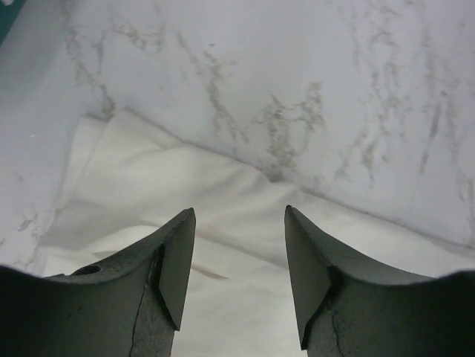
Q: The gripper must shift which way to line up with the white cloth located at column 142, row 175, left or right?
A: Left
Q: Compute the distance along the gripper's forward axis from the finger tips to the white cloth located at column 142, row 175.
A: 0.089 m
